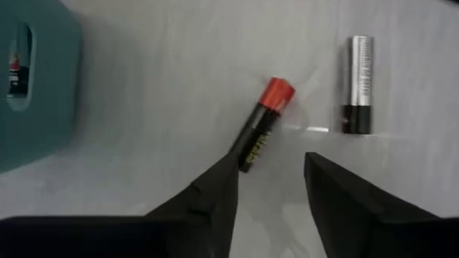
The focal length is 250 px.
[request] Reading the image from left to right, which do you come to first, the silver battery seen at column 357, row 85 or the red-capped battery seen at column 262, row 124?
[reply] The red-capped battery
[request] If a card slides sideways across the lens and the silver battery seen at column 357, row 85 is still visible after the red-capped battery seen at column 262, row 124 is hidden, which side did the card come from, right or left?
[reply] Left
